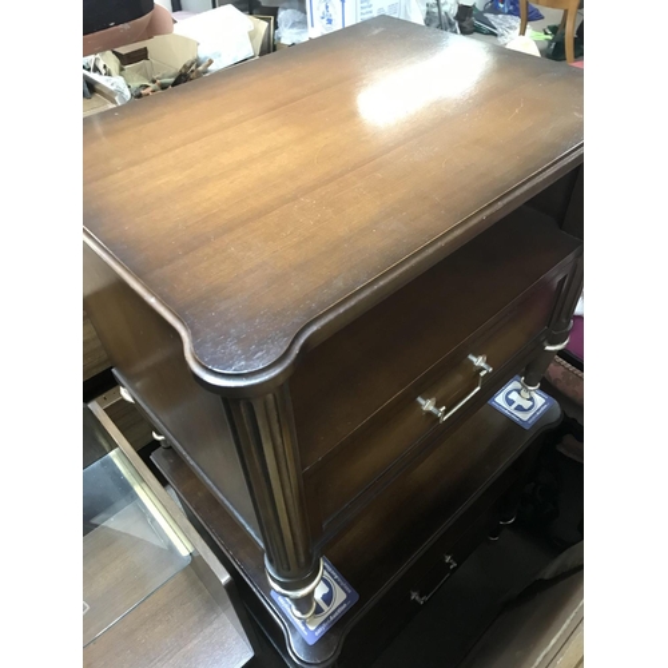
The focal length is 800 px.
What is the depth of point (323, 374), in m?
0.904
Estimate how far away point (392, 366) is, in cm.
90.4
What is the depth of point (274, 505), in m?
0.808
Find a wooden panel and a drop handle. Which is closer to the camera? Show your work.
Wooden panel: pixel (319, 181), depth ~ 83.9 cm
Drop handle: pixel (444, 410), depth ~ 95.9 cm
Depths: 83.9 < 95.9
Closer to the camera: wooden panel
